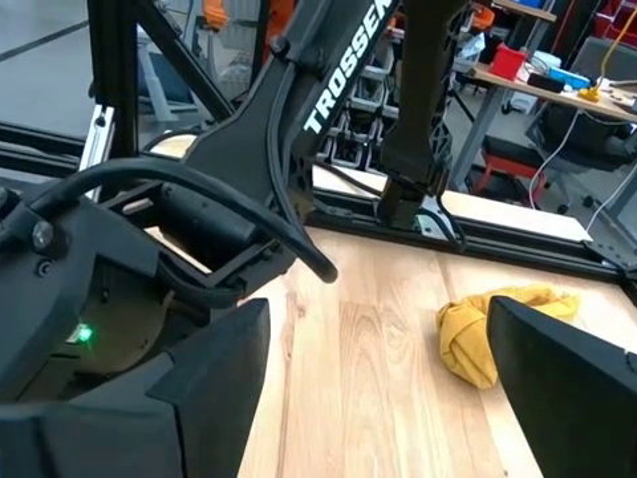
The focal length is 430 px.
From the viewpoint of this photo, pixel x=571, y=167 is 2.52m away.
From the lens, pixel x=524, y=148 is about 2.54m away.
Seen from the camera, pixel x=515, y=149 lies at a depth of 2.52m.
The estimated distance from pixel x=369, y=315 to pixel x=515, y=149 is 2.42m.
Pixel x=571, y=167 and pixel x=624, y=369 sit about 2.90m from each other.
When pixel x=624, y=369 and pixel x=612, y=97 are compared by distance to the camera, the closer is pixel x=624, y=369.
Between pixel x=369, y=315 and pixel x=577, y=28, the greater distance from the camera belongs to pixel x=577, y=28.
